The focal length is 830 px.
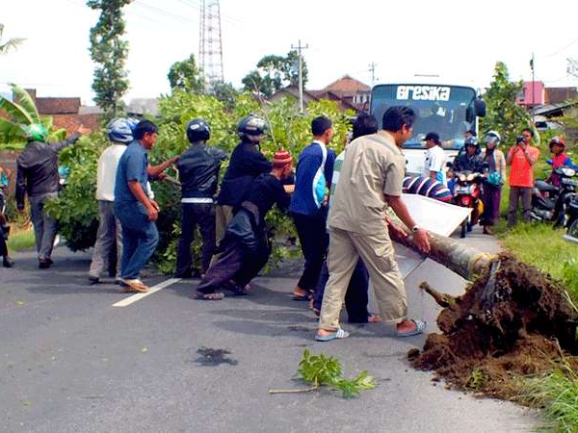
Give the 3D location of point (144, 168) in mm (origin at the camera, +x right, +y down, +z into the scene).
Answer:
(-1578, -523, 9142)

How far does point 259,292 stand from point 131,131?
8.08ft

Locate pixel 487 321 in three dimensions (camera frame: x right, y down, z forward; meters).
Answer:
(1.44, 0.76, 5.99)

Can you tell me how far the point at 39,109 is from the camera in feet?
217

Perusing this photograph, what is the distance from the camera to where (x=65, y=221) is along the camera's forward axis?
1112cm

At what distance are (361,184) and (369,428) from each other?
242 centimetres

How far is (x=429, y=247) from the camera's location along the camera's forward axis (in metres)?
7.09

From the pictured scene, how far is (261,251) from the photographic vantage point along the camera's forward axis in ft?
30.7

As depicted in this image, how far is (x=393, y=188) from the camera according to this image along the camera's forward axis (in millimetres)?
6789

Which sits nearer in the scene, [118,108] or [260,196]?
[260,196]

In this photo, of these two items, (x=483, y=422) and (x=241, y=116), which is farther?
(x=241, y=116)

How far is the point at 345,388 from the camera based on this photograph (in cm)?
563

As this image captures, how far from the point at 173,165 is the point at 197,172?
3.37 feet

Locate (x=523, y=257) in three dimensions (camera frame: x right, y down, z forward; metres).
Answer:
(3.18, 0.55, 11.21)

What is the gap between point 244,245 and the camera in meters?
8.91

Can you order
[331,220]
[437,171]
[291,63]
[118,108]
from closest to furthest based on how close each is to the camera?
[331,220], [437,171], [118,108], [291,63]

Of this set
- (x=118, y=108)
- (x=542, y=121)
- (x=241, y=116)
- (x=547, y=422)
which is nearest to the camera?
(x=547, y=422)

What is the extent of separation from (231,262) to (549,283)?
3910 millimetres

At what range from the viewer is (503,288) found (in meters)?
5.97

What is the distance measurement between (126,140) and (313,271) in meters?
2.87

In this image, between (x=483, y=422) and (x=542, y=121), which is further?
(x=542, y=121)

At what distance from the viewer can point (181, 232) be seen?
1010cm

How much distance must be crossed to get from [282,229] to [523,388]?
16.5ft
